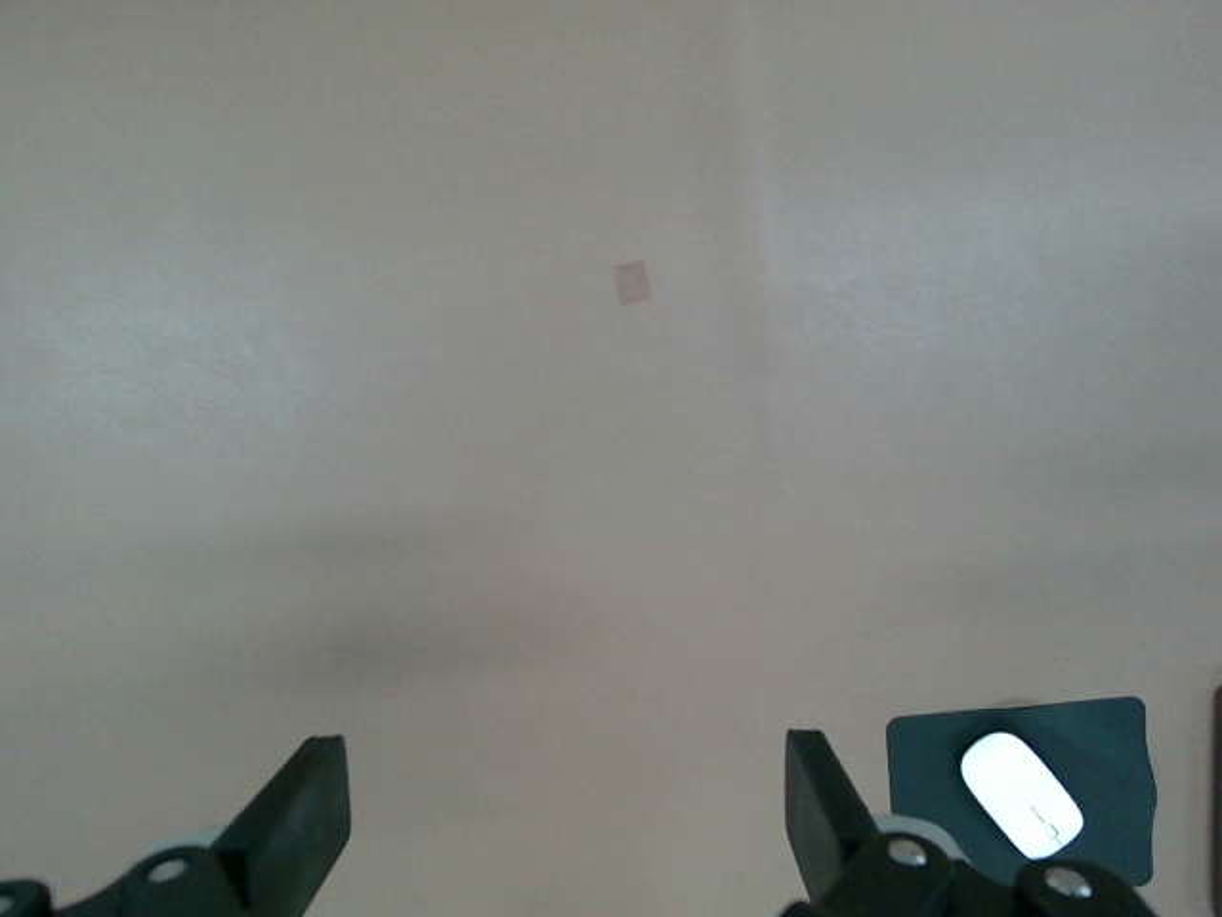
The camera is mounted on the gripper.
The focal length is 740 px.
How much is the width of the white mouse in millimetres? Just the number. -> 59
How long is the white mouse, measured along its longest visible side in millimetres? Just the number. -> 106
